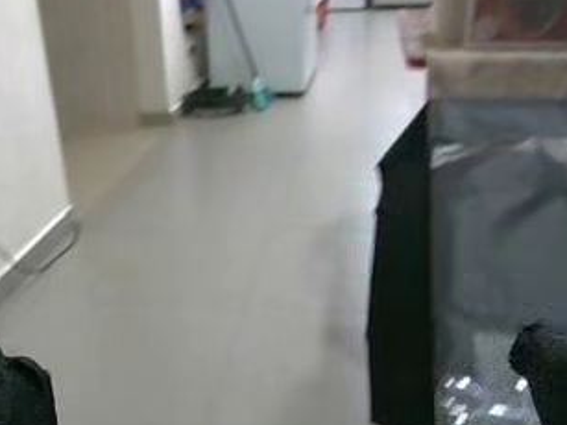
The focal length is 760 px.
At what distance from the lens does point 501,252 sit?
0.512 m

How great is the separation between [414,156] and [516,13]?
16.17 inches

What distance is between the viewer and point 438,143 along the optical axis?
0.755 meters

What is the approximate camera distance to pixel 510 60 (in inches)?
46.43

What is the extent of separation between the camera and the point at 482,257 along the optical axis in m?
0.505

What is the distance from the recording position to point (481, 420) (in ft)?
1.114

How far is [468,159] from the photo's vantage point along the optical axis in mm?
694

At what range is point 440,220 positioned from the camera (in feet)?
1.901

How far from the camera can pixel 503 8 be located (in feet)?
3.916

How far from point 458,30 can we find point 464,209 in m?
0.720

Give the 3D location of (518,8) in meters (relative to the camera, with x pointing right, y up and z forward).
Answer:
(0.350, 0.302, 1.189)

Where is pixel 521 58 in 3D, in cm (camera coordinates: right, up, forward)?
(35.5, 22.7, 117.9)

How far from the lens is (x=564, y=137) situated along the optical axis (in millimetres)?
744

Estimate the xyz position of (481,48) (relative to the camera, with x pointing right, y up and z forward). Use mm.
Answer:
(304, 249, 1217)
